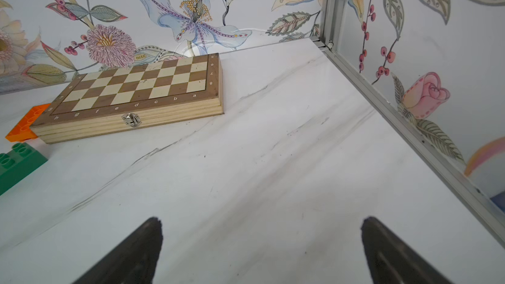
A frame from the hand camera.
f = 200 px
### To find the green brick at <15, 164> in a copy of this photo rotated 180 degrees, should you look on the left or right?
Right

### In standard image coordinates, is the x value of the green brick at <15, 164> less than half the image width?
Yes

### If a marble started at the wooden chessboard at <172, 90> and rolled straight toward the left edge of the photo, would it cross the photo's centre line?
No

